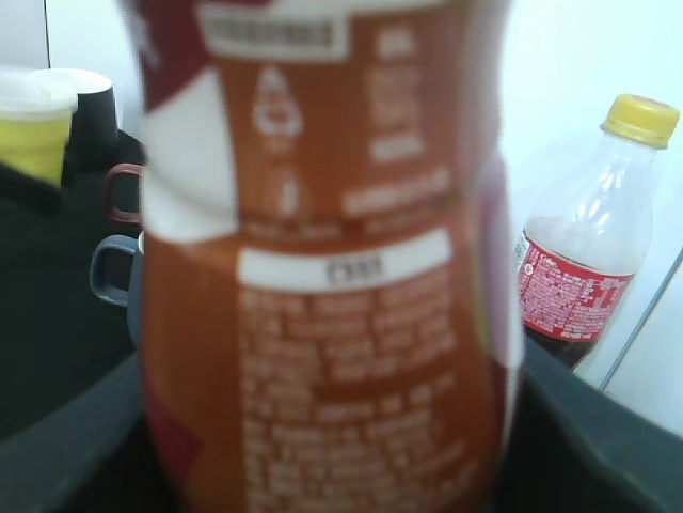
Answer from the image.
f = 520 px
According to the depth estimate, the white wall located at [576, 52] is 34.8 cm from the camera.
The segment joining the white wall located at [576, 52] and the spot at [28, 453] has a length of 37.3 cm.
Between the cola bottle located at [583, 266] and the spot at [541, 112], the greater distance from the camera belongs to the spot at [541, 112].
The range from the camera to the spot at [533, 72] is 36.6 cm.
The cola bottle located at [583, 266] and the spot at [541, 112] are 15.1 cm apart.
